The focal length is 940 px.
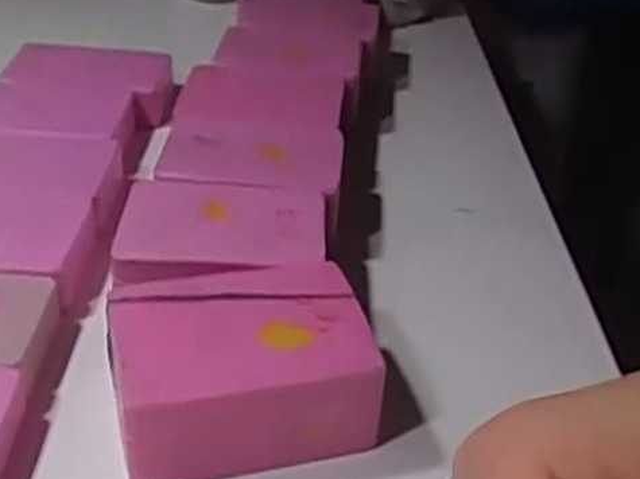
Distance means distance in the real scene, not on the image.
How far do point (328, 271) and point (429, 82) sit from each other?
22.7cm

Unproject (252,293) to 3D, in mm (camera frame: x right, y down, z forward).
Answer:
(-20, 17, 289)

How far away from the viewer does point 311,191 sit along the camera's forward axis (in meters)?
0.35

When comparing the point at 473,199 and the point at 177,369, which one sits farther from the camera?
the point at 473,199

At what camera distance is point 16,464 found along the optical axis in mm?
266

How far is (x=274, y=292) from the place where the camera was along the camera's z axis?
0.951ft

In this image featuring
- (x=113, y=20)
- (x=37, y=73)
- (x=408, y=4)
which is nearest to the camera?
(x=37, y=73)

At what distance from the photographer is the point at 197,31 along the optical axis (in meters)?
0.59

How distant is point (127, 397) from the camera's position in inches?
9.92

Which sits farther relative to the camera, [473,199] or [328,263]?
[473,199]

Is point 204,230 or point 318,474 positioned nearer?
point 318,474

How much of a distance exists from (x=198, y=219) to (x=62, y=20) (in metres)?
0.37

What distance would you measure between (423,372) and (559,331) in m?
0.06

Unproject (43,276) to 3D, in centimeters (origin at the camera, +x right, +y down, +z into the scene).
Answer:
(-9.1, 1.2, 31.8)

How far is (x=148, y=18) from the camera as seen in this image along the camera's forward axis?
0.61 metres

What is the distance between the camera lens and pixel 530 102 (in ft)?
2.42

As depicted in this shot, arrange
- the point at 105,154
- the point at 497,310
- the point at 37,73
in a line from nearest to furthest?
the point at 497,310 → the point at 105,154 → the point at 37,73

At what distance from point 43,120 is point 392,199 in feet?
0.50

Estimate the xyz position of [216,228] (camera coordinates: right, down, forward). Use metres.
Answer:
(-0.035, -0.004, 0.321)

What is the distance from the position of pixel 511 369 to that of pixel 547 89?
461mm

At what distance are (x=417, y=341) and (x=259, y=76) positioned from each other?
0.516ft

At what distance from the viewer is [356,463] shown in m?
0.28

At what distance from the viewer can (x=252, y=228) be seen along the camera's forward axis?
32.2cm
